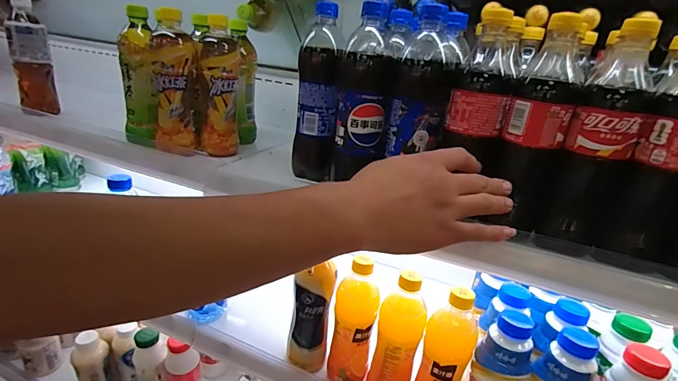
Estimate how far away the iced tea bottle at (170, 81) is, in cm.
58.6
